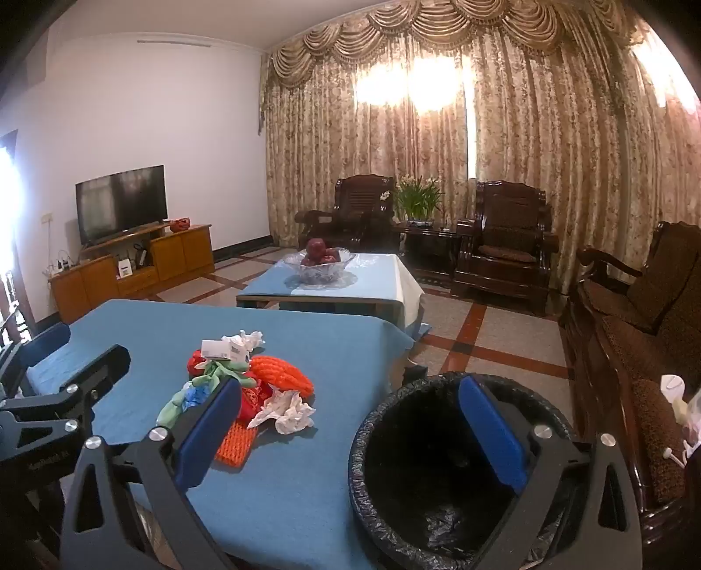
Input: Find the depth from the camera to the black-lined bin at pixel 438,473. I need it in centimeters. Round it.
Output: around 37 centimeters
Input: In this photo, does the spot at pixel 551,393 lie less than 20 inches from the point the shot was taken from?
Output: no
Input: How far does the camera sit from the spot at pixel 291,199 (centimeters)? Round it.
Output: around 377 centimeters
